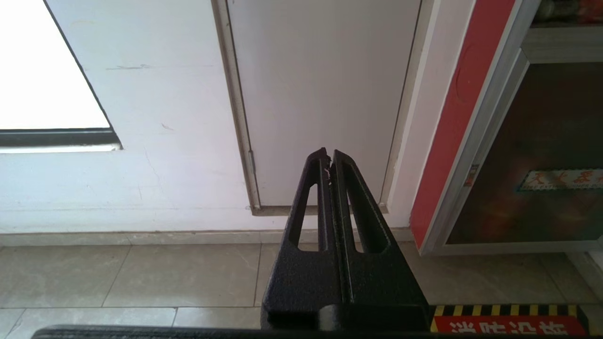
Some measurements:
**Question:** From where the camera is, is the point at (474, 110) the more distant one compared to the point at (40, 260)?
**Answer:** No.

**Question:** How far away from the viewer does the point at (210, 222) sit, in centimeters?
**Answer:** 132.5 centimeters.

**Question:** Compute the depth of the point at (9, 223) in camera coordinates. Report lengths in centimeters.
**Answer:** 135.2 centimeters.

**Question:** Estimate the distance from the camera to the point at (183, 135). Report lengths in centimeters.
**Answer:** 102.8 centimeters.

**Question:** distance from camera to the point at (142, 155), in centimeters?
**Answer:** 108.7 centimeters.

